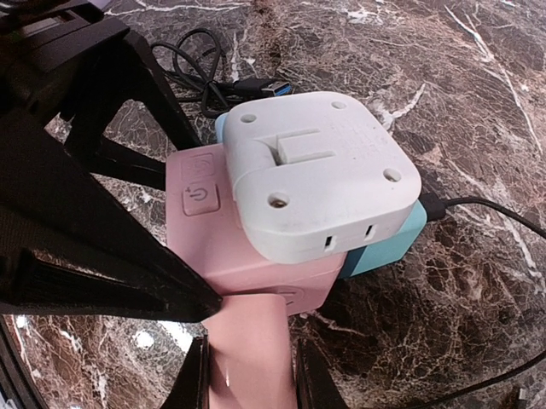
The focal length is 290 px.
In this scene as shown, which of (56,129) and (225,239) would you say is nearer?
(225,239)

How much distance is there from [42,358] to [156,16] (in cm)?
38.9

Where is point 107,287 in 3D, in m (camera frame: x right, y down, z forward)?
(-0.047, 0.025, 0.077)

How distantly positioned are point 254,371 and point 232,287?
27 mm

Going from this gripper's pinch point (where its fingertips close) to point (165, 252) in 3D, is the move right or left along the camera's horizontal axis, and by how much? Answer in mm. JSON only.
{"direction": "left", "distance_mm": 25}

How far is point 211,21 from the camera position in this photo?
0.844 feet

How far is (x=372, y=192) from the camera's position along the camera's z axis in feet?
0.253

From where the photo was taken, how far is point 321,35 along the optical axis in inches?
8.60

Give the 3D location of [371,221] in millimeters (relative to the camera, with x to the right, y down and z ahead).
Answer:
(28, 4, 74)

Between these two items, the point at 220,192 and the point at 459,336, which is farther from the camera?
the point at 459,336

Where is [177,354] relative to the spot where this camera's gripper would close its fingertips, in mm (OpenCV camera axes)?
(-56, 44, 71)

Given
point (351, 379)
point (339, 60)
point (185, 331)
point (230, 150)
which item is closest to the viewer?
point (351, 379)

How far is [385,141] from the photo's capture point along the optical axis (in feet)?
0.294

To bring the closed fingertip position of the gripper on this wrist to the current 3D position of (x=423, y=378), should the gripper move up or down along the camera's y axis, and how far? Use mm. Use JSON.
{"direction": "down", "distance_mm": 47}

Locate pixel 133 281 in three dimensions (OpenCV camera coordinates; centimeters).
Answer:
(-3.1, 1.8, 6.3)

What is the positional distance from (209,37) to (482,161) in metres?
0.257

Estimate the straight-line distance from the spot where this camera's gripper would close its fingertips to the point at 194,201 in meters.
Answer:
0.059

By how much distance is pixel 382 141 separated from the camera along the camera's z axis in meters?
0.090

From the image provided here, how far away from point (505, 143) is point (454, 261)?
0.321 ft

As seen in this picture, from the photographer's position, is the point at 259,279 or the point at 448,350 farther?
the point at 448,350

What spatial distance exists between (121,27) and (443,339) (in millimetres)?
216

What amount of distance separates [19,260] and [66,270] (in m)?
0.015

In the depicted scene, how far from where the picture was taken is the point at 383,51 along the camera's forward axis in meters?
0.200

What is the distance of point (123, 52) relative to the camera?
8.6 cm

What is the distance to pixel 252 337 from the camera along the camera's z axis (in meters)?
0.081

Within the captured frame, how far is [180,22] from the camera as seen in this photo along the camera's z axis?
271 millimetres

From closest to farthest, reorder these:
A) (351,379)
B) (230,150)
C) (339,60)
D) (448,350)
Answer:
(351,379)
(230,150)
(448,350)
(339,60)
